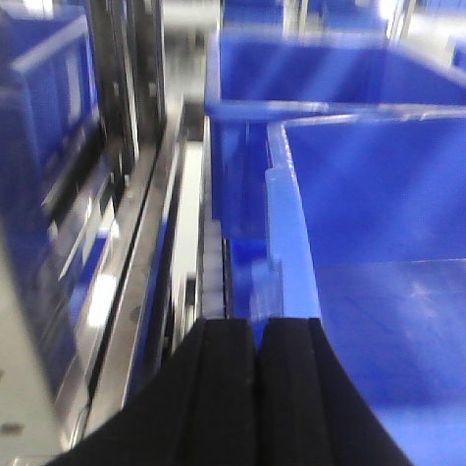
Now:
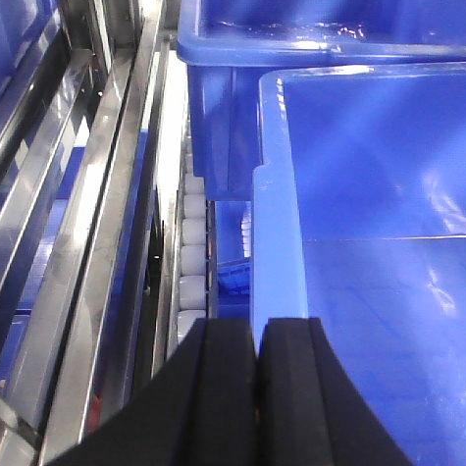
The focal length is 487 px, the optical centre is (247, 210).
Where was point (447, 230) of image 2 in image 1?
[427, 254]
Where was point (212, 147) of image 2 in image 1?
[229, 188]
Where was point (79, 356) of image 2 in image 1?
[122, 337]
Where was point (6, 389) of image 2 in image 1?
[62, 358]
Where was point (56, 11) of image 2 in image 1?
[96, 109]
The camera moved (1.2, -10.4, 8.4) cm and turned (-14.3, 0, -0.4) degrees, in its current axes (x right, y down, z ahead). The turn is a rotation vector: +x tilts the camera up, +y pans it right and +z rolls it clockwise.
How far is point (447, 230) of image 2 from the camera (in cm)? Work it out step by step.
In image 1: (427, 254)
Lens distortion: small
Corrected for the turn = (427, 254) rotated by (14.3, 0, 0.4) degrees = (429, 133)
Parallax in y = 133 - 230 = -97 px
Pixels from centre = 133 - 210 = -77 px
Depth = (focal length * move down - pixels from centre * move ahead) / parallax = (487 * (-10.4) - (-77) * 8.4) / (-97) = (-5064.8 - (-646.8)) / (-97) = -4418 / (-97) = 45.5 cm
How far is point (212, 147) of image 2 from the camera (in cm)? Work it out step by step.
In image 1: (229, 188)
Lens distortion: small
Corrected for the turn = (229, 188) rotated by (14.3, 0, 0.4) degrees = (229, 62)
Parallax in y = 62 - 147 = -85 px
Pixels from centre = 62 - 210 = -148 px
Depth = (focal length * move down - pixels from centre * move ahead) / parallax = (487 * (-10.4) - (-148) * 8.4) / (-85) = (-5064.8 - (-1243.2)) / (-85) = -3821.6 / (-85) = 45.0 cm
